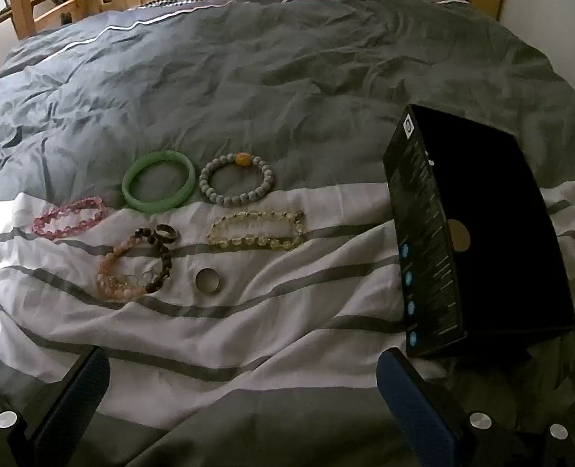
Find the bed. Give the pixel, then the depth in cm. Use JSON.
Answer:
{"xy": [298, 79], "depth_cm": 38.6}

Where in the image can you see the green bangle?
[158, 181]

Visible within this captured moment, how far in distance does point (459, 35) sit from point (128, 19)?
26.24 inches

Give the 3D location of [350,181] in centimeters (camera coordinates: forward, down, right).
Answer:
(28.4, -4.7, 5.7)

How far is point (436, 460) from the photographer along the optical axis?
6.2 centimetres

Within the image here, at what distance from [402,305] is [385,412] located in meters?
0.078

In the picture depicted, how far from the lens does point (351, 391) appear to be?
0.176 metres

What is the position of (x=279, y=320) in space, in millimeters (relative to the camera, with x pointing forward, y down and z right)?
(216, 59, -5)

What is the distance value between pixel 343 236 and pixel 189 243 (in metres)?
0.124

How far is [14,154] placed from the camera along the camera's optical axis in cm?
32.3

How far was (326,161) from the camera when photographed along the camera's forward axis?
30.1 cm

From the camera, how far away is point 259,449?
150 millimetres

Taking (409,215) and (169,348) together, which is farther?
(409,215)

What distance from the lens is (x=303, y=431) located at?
0.160 m

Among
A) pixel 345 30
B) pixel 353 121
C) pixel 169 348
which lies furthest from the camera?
pixel 345 30

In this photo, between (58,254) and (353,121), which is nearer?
(58,254)

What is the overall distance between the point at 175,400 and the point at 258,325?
76 mm

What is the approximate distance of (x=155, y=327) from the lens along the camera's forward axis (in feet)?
0.690

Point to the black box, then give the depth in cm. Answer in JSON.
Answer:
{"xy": [478, 238], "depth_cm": 24.7}

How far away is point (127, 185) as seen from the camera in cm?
28.8
